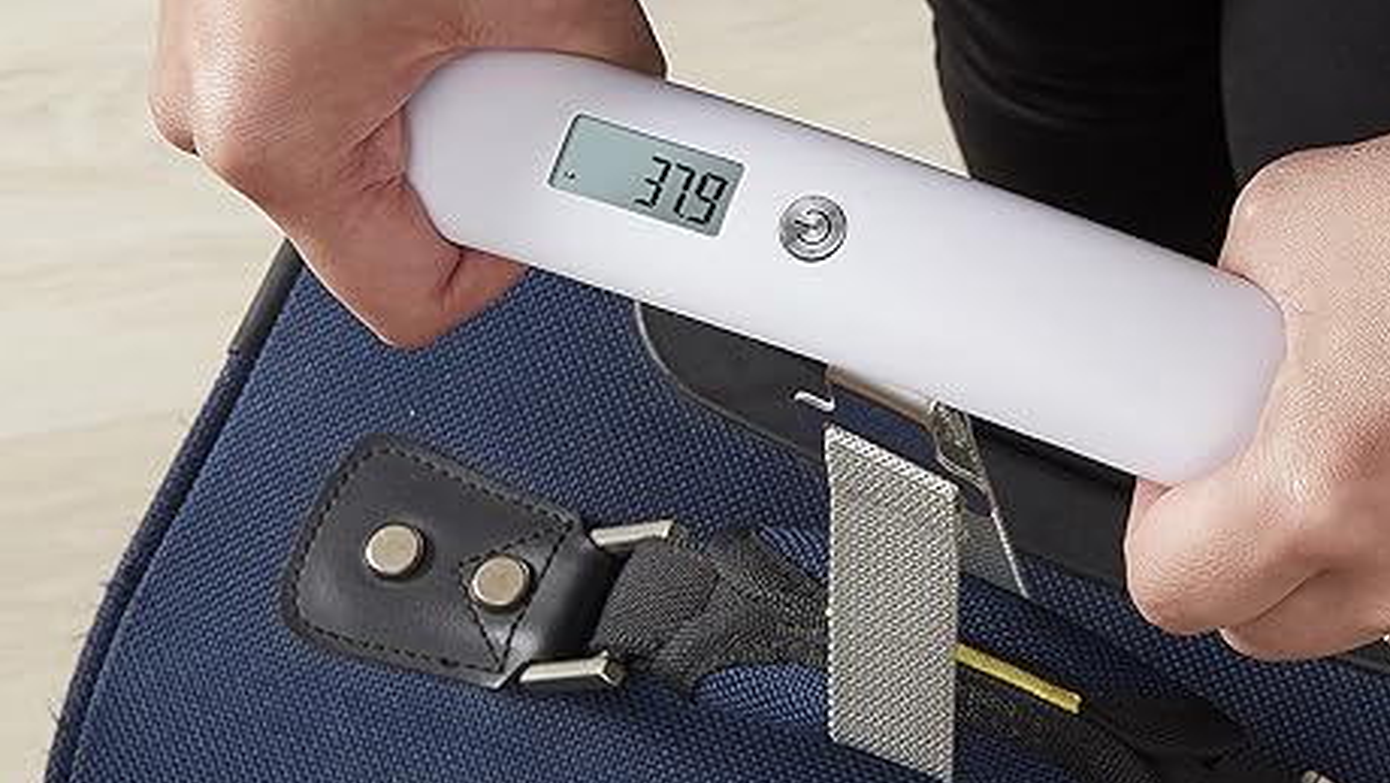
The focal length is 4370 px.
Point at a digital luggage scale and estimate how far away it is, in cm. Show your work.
Location: (850, 258)
Edge pixels: (409, 113), (1261, 397)
Size in the image = sqrt((1261 - 409)^2 + (397 - 113)^2) = 898 px
True size: about 13.5 cm
Depth = focal length * true size / size in the image = 4370 * 13.5 / 898 = 65.7 cm
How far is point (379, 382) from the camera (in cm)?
79.0
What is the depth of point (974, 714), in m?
0.725
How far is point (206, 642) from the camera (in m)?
0.771
